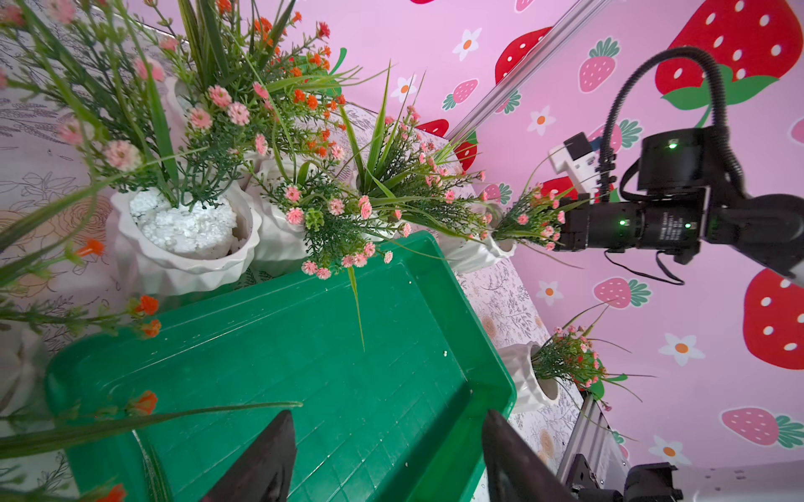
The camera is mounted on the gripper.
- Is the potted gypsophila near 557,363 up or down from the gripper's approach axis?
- down
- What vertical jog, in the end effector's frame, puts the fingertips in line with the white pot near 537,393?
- 234 millimeters down
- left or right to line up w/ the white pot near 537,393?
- right
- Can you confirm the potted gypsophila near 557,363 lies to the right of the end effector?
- yep
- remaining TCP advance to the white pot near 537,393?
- about 199 millimeters
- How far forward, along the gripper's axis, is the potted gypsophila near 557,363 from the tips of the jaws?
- about 230 millimeters
